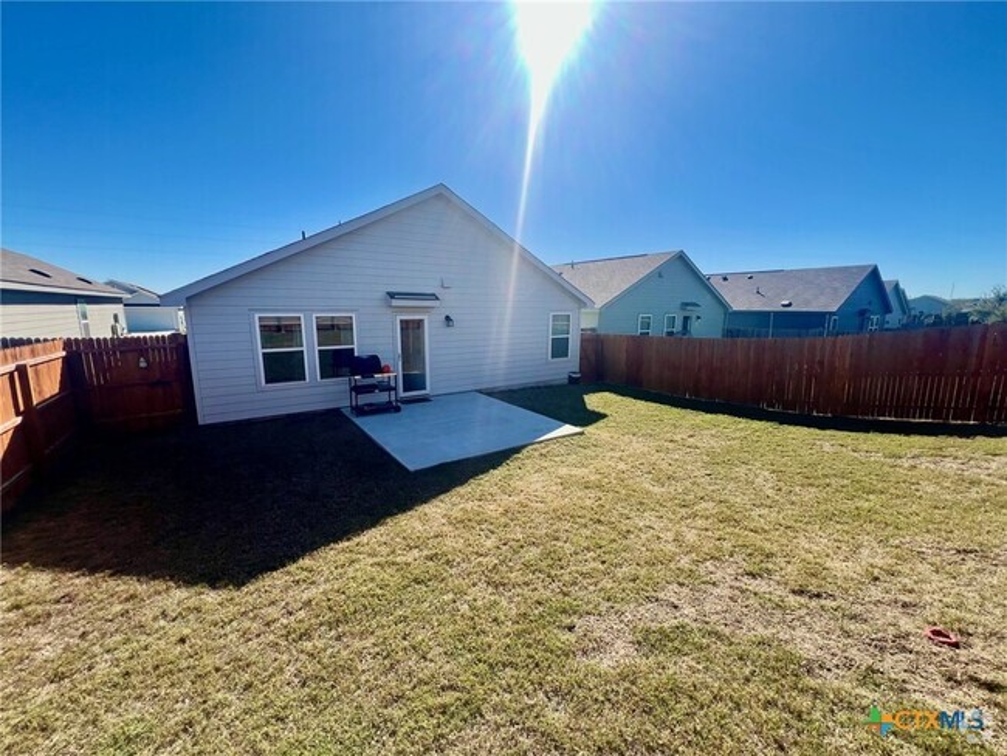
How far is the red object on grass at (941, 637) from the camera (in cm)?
254.9
